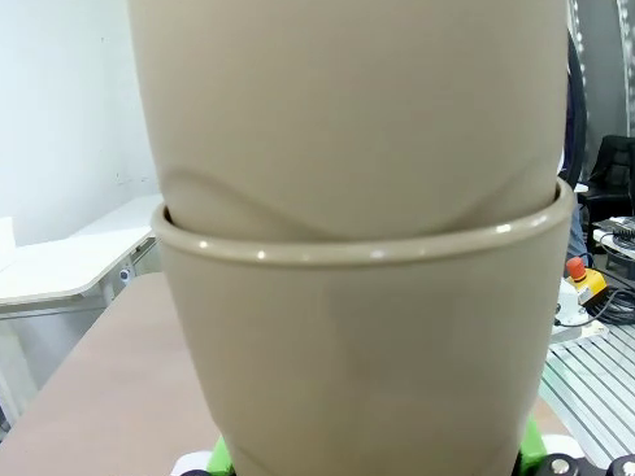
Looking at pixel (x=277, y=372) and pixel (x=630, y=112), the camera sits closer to pixel (x=277, y=372).
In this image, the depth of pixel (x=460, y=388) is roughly 7 cm.
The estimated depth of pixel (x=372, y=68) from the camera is 5 cm.
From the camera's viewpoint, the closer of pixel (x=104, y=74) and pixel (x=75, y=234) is pixel (x=75, y=234).
